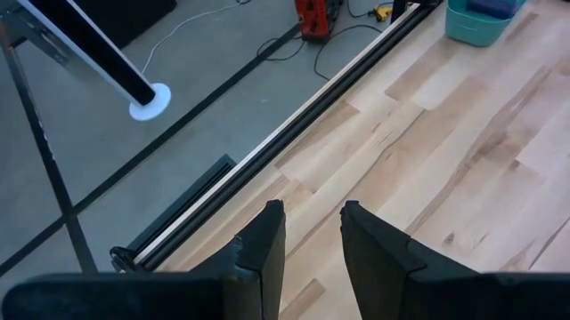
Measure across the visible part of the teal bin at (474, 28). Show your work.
Physical size ~ 9.2 cm
Edges: (446, 14), (499, 35)
Size in pixels = sqrt((499 - 446)**2 + (35 - 14)**2) = 57 px
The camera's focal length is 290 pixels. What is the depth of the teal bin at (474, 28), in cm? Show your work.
Depth = focal length * physical size / size in pixels = 290 * 9.2 / 57 = 46.8 cm
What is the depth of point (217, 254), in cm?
6.6
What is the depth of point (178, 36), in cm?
213.6
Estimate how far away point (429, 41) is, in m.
0.534
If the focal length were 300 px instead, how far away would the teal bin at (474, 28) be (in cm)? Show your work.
Depth = focal length * physical size / size in pixels = 300 * 9.2 / 57 = 48.4 cm
